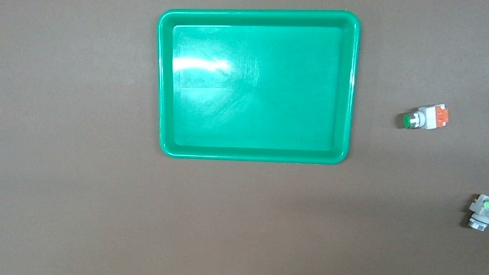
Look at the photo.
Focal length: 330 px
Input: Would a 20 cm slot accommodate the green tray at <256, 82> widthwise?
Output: No.
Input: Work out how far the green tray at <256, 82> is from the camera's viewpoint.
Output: 58.2 cm, roughly.
